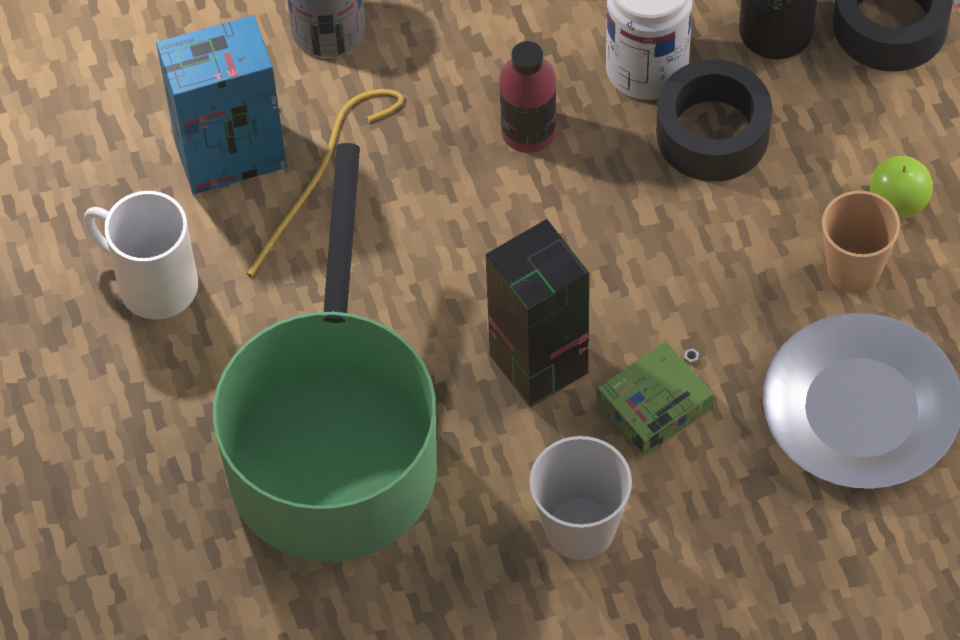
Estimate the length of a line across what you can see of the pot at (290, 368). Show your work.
Actual span ≈ 17.4 cm
Edge pixels: (216, 392), (399, 335)
Span in pixels = √((399 − 216)² + (392 − 335)²) = 192 px
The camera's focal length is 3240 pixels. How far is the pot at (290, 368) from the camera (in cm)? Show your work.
Depth = focal length × actual span / span in pixels = 3240 × 17.4 / 192 = 293.6 cm
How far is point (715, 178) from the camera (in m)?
3.14
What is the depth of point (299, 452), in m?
3.00
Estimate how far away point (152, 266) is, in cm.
299.8
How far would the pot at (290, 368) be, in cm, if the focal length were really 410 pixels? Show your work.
Depth = focal length × actual span / span in pixels = 410 × 17.4 / 192 = 37.2 cm
